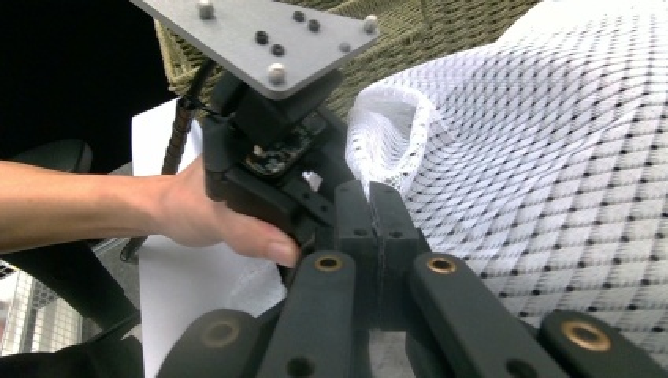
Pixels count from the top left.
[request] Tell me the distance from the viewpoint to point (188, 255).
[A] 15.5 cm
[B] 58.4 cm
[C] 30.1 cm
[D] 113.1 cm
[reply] C
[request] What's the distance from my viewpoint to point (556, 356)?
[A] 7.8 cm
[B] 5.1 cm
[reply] B
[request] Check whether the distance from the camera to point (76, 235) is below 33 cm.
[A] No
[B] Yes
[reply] B
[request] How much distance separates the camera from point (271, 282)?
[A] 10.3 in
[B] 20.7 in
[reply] A
